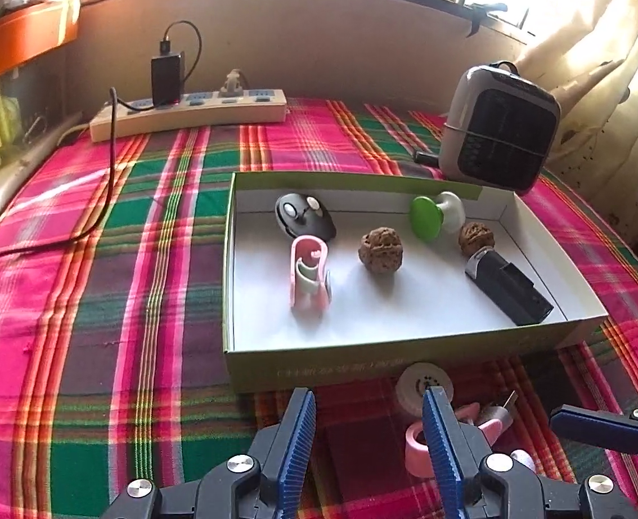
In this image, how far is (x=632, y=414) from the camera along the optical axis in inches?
4.01

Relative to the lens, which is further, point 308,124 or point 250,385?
point 308,124

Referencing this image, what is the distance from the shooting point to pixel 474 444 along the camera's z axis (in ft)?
0.24

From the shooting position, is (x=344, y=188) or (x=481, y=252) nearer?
(x=481, y=252)

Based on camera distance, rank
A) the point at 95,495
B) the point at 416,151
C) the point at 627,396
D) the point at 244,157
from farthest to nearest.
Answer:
1. the point at 416,151
2. the point at 244,157
3. the point at 627,396
4. the point at 95,495

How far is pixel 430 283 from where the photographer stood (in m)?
0.22

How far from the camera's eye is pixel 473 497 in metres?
0.06

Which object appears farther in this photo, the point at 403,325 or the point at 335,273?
the point at 335,273

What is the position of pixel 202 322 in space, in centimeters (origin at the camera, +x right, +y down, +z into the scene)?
(-6.5, 3.3, 18.2)

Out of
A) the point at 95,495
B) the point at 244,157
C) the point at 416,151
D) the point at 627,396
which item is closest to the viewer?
the point at 95,495

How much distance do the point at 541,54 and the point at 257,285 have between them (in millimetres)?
607

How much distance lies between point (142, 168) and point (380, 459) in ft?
1.05

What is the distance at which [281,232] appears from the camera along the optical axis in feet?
0.79

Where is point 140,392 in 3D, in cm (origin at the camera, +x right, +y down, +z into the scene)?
(-9.1, 6.1, 14.7)

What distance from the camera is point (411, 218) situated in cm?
25.7

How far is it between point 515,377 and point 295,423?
150mm

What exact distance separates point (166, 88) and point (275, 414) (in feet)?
1.30

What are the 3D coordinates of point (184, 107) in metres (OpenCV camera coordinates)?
(-0.166, -0.187, 0.371)

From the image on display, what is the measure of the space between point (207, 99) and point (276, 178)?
242 millimetres

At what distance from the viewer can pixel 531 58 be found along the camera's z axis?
0.45 meters

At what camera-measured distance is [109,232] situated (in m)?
0.23

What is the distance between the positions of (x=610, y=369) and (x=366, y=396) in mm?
196

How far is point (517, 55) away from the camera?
19.84 inches
